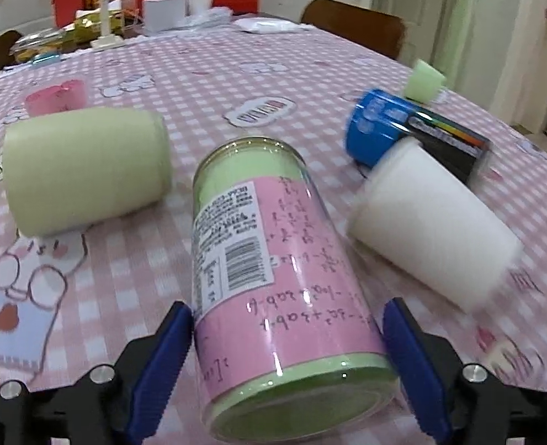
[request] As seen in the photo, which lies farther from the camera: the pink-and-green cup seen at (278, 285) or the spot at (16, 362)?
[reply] The spot at (16, 362).
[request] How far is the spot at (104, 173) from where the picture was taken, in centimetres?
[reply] 17.8 cm.
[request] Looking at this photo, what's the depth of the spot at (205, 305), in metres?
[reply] 0.109 m.
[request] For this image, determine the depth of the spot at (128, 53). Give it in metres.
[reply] 0.551 m.
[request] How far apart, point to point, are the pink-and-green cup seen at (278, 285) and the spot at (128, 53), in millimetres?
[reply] 628 mm.
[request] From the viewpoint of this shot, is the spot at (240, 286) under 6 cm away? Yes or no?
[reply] No.
